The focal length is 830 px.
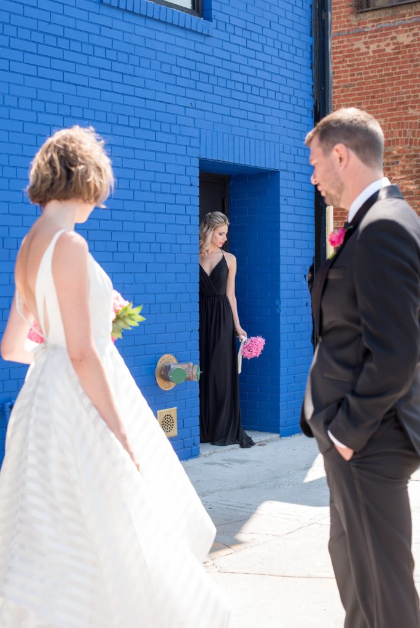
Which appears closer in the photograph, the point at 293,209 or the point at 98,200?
the point at 98,200

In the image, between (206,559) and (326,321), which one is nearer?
(326,321)

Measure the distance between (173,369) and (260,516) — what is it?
181cm

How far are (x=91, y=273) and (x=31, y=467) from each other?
732 mm

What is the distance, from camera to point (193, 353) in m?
7.67

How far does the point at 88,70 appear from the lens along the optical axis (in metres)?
6.54

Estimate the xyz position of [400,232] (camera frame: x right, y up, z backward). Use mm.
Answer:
(592, 255, -2580)

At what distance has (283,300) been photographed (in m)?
8.91

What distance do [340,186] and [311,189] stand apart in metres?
6.58

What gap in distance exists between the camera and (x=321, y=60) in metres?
9.45

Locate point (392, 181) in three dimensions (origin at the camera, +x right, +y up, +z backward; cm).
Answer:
(309, 226, -1406)

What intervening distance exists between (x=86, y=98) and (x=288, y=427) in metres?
4.22

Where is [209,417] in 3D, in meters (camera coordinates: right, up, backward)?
(-0.01, -1.04, -8.34)

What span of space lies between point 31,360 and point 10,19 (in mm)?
3521

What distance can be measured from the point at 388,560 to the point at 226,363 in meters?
5.71

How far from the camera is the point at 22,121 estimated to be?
6.02 meters

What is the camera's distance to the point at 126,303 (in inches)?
143

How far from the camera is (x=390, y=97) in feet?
45.5

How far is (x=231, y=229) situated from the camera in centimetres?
922

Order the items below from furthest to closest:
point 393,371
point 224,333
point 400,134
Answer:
1. point 400,134
2. point 224,333
3. point 393,371

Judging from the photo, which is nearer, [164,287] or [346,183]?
[346,183]

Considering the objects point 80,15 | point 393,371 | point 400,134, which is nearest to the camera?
point 393,371

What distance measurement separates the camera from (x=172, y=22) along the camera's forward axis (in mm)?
7336
